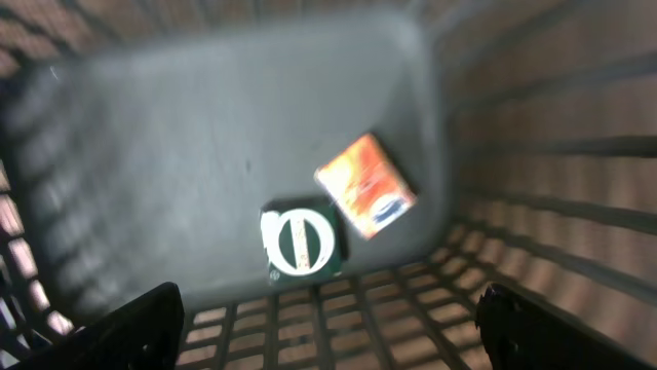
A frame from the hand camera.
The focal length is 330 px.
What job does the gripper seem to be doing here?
It seems to be picking up or placing small packs in a basket.
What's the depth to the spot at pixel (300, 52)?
about 0.29 m
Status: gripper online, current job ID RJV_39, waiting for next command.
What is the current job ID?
It's RJV_39.
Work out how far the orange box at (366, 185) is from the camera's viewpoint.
about 0.30 m
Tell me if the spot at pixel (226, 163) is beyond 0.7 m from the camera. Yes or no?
no
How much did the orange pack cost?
I can't tell its price from the photo.
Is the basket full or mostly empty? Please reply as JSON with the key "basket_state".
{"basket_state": "mostly empty"}
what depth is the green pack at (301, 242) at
about 0.29 m
